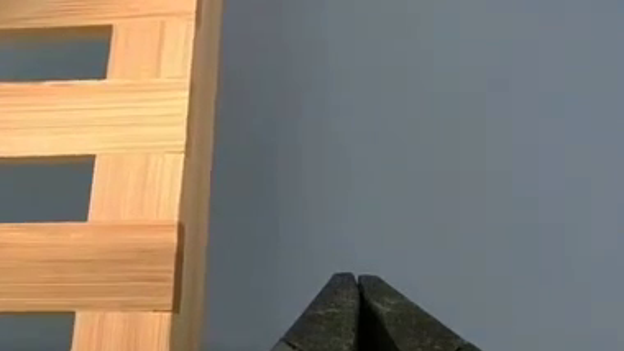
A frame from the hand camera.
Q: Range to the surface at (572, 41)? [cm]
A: 30.1
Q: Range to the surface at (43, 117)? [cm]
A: 10.5
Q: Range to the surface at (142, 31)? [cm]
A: 11.1
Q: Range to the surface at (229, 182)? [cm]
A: 28.4
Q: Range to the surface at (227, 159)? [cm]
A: 28.8
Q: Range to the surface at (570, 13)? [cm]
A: 30.6
